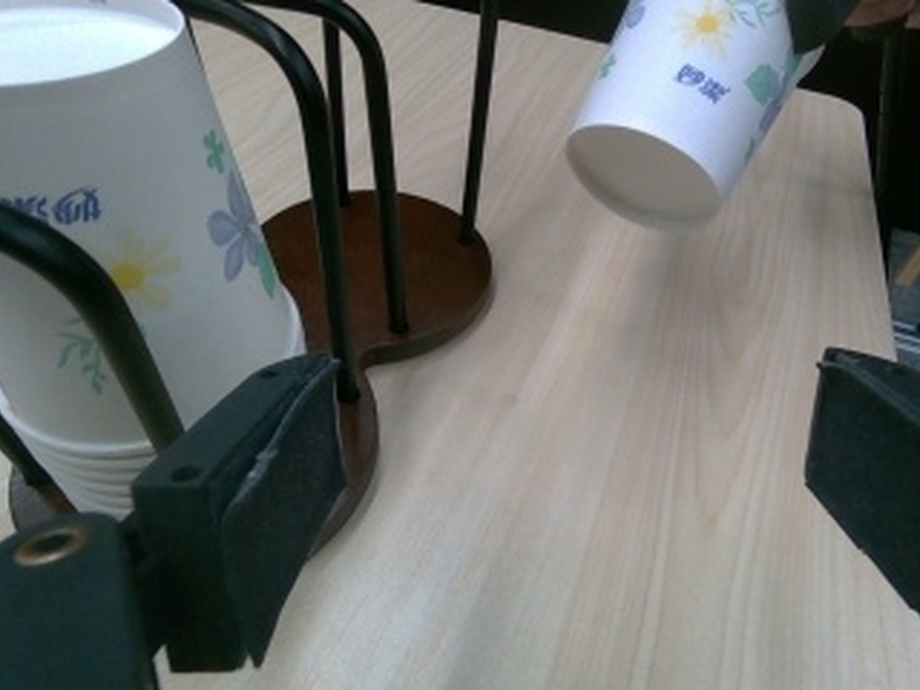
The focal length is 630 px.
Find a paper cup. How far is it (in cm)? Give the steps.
Position in the image: (702, 67)
Opposite edges: (610, 51), (758, 145)
Size in pixels = √((758 - 610)² + (145 - 51)²) = 175 px
True size ≈ 5.3 cm
Distance from the camera = focal length · true size / size in pixels = 630 · 5.3 / 175 = 19.1 cm
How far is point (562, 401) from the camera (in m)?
0.238
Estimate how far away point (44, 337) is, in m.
0.121
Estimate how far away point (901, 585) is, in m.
0.076
